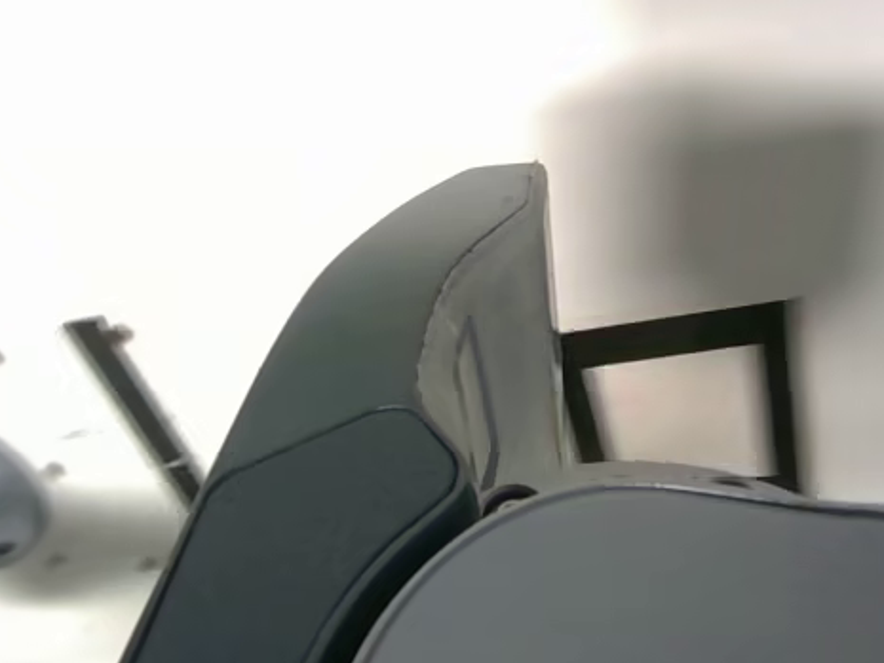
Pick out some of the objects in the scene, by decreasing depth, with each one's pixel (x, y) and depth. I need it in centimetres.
- black metal bar: [115, 371]; 31.2 cm
- black metal bar: [586, 432]; 30.8 cm
- black metal bar: [776, 354]; 28.2 cm
- black metal bar: [748, 325]; 27.7 cm
- black square frame: [765, 325]; 27.6 cm

